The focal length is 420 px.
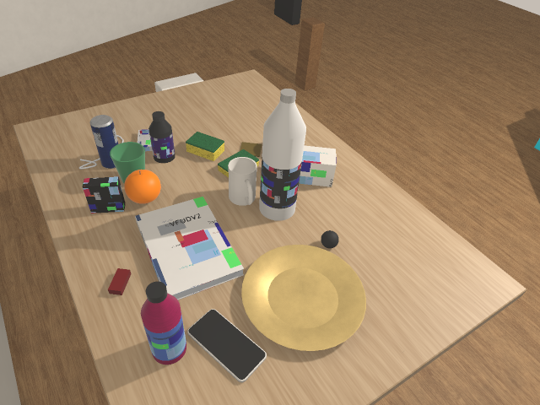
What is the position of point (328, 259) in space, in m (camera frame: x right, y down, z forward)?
(0.125, 0.122, 0.886)

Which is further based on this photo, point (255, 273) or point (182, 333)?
point (255, 273)

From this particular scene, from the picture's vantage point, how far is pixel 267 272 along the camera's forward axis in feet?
2.815

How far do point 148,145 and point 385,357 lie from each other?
0.813m

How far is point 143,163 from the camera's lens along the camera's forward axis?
1.013 meters

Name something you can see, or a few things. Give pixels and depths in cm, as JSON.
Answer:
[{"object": "cup", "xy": [127, 154], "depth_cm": 104.5}, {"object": "box", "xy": [104, 194], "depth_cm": 93.0}, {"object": "plate", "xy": [304, 297], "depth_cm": 82.6}, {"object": "tile", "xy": [251, 148], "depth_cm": 118.0}]

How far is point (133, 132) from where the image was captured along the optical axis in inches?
47.43

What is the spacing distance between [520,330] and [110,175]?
60.21 inches

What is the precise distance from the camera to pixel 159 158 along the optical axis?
3.612 ft

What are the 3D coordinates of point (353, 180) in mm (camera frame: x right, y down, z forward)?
(224, -60, 1107)

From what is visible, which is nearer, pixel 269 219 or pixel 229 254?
pixel 229 254

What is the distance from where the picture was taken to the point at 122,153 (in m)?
1.036

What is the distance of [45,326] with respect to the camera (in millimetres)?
1455

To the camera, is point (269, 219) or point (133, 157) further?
point (133, 157)

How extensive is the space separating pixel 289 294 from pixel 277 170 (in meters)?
0.257

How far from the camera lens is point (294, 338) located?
0.750 metres

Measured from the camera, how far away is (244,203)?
1.008 metres

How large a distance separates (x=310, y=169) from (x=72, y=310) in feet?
3.449
